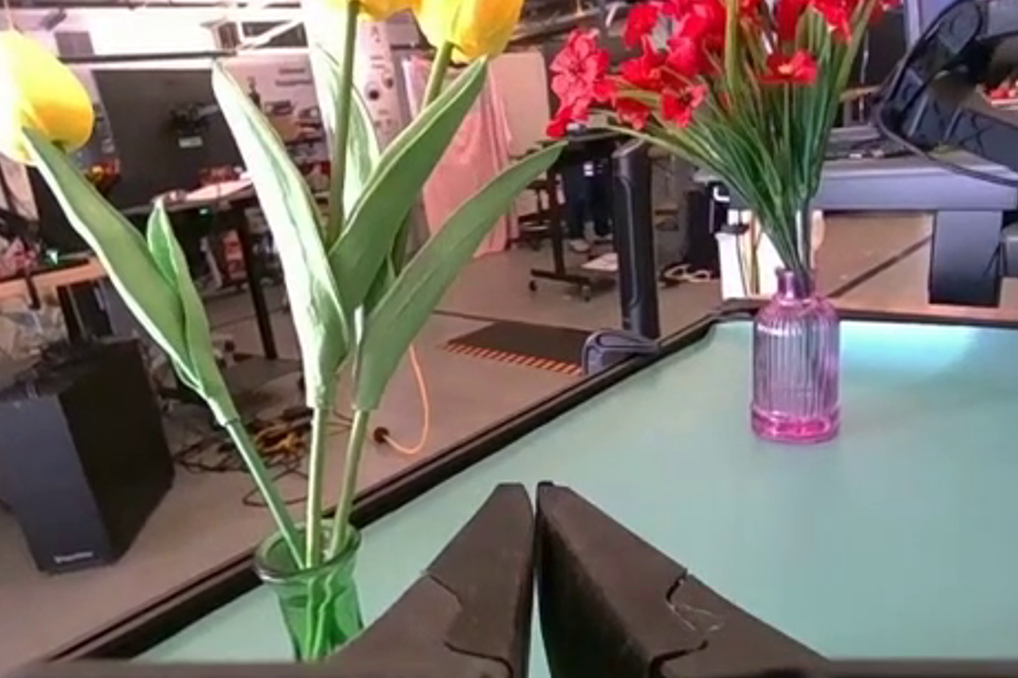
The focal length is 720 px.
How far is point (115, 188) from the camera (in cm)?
284.4
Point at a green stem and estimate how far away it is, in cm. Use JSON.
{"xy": [333, 227], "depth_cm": 21.6}
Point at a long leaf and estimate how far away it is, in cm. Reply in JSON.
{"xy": [410, 298], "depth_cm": 22.5}
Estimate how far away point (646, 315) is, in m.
2.686
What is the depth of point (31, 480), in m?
2.089
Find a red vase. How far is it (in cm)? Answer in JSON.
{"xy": [798, 320], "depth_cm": 51.6}
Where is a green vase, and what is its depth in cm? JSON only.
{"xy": [318, 595], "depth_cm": 23.1}
